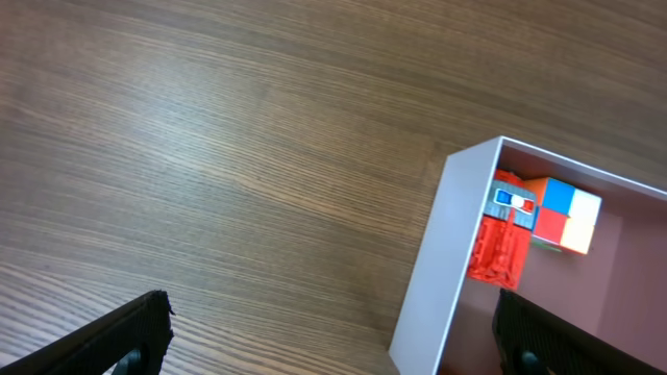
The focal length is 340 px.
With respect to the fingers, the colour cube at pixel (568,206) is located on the right.
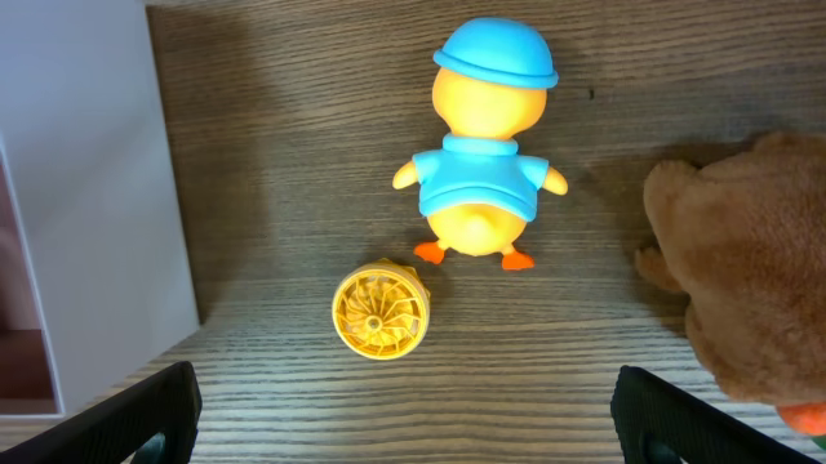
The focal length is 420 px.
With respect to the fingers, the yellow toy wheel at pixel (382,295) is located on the left.
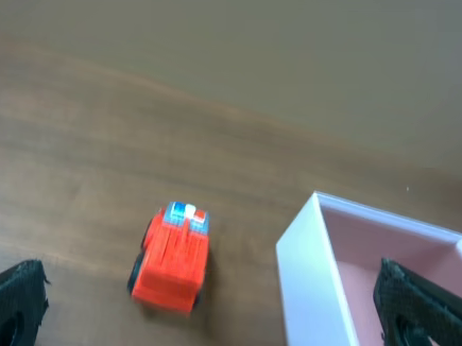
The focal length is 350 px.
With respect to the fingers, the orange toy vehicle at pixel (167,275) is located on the left.
